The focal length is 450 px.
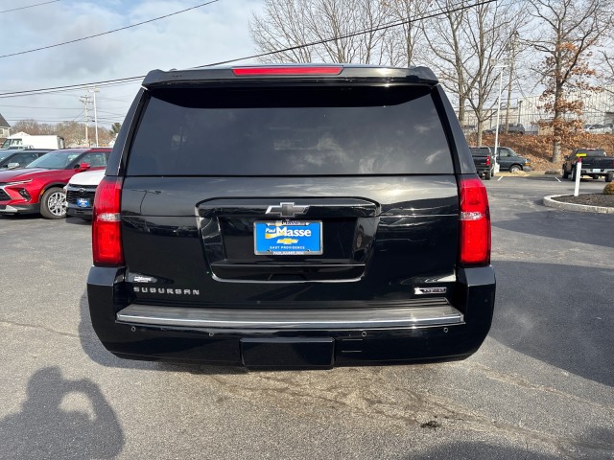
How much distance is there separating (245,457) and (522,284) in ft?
14.4

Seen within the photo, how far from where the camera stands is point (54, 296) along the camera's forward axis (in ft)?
16.9

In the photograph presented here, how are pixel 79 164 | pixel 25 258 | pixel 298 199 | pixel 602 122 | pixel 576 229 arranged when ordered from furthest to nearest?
pixel 602 122 > pixel 79 164 > pixel 576 229 > pixel 25 258 > pixel 298 199

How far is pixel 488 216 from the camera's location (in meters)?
2.53

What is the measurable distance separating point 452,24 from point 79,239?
108ft

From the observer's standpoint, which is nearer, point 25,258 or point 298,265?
point 298,265

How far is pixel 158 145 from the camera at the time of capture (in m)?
2.52

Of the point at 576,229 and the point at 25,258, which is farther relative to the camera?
the point at 576,229

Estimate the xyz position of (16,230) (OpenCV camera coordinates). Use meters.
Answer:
(-6.31, 0.01, 9.75)

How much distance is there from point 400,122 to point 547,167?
39.0 metres

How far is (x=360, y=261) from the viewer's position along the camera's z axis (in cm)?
241

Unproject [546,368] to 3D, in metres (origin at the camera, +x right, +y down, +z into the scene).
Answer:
(1.82, 1.05, 3.40)

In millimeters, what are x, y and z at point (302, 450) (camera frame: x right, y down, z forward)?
(-24, 1209, 2451)

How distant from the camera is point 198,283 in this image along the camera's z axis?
2449mm

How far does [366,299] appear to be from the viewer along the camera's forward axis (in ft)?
8.06

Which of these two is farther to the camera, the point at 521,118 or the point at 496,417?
the point at 521,118

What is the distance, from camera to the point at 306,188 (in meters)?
2.37

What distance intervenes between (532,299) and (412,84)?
11.6ft

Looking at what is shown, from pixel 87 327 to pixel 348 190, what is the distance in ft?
10.3

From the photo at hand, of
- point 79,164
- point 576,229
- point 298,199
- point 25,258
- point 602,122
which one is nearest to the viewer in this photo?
point 298,199

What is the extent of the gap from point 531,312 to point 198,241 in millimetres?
3688

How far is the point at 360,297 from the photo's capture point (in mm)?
2455

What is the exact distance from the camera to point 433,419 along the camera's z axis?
9.02 ft
